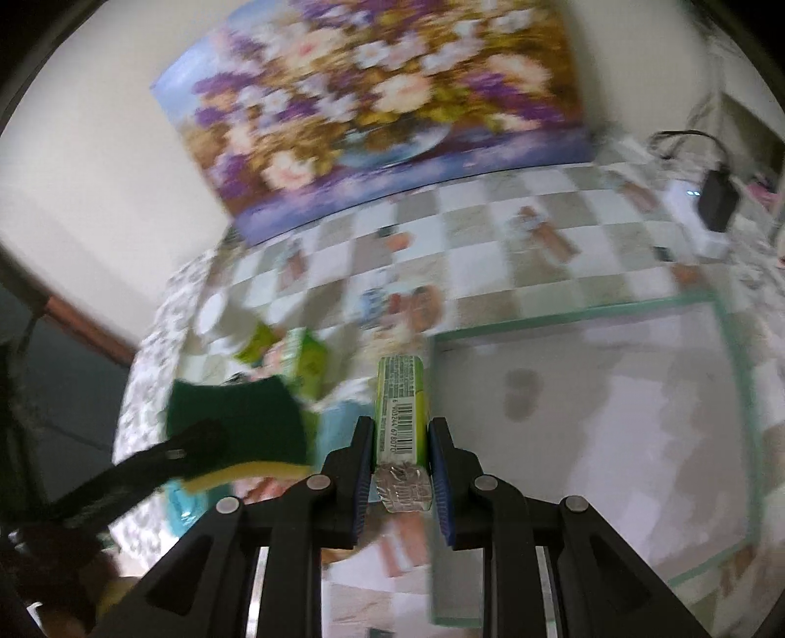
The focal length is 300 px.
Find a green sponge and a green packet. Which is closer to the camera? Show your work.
Green sponge: at (268, 430), depth ≈ 16.6 cm
Green packet: at (402, 479), depth ≈ 10.5 cm
Compare the depths: 10.5 < 16.6
Closer to the camera: green packet
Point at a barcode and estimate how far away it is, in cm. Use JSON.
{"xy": [405, 441], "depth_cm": 10.8}
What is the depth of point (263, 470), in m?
0.15
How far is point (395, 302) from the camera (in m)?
0.32
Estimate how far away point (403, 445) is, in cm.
10.6
